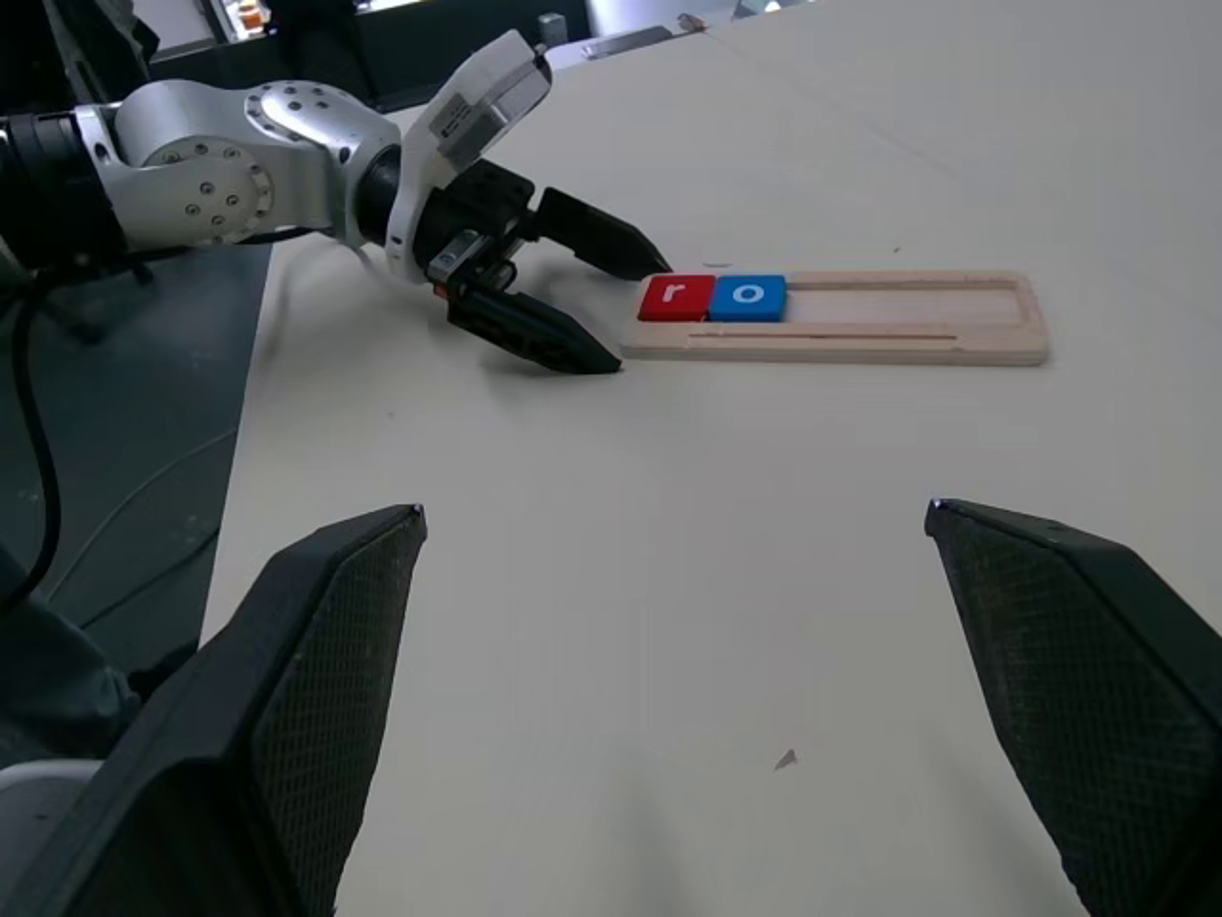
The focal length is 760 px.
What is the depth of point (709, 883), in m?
0.167
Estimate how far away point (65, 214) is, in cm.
31.0
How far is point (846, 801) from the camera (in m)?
0.173
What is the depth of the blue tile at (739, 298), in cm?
32.6
